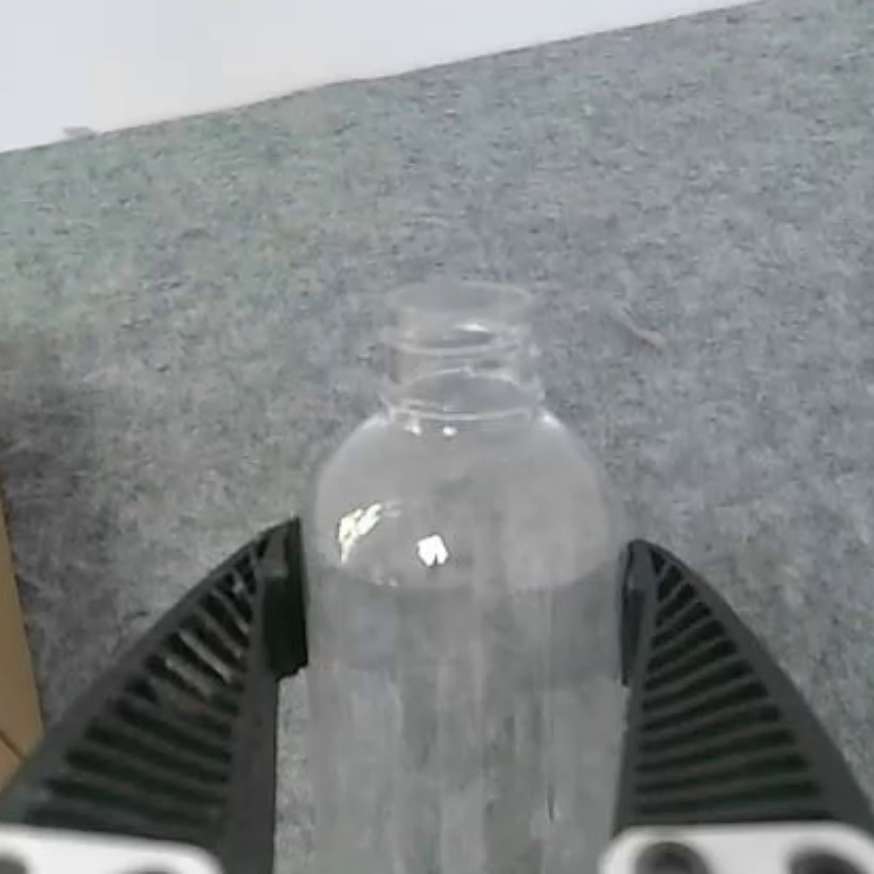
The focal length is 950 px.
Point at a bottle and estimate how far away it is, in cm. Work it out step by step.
Location: (463, 544)
Opposite edges: (308, 580), (618, 576)
Apparent size = sqrt((618 - 308)^2 + (580 - 576)^2) = 310 px
True size ≈ 4.1 cm
Distance from the camera = focal length * true size / apparent size = 950 * 4.1 / 310 = 12.6 cm
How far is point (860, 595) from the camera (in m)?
0.270
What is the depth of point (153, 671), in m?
0.100
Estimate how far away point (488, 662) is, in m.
0.123
